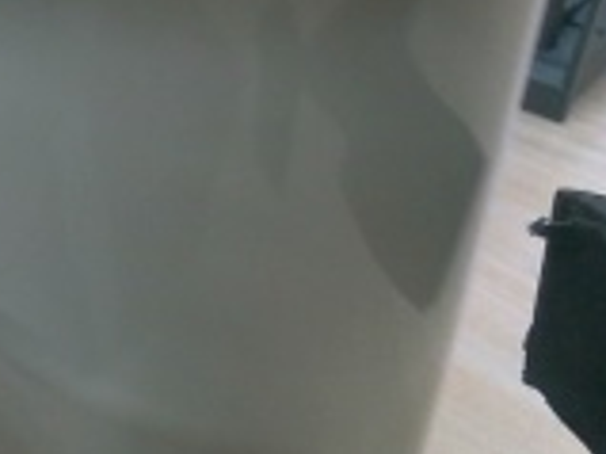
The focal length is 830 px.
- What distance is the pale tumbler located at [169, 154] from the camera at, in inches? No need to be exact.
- 3 in
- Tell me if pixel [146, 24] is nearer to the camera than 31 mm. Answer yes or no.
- no
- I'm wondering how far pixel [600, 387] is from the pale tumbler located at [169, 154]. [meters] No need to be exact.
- 0.05 m
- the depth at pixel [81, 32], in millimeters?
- 76 mm
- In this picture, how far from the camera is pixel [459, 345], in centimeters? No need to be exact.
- 22 cm
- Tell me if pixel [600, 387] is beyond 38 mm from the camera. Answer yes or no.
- yes
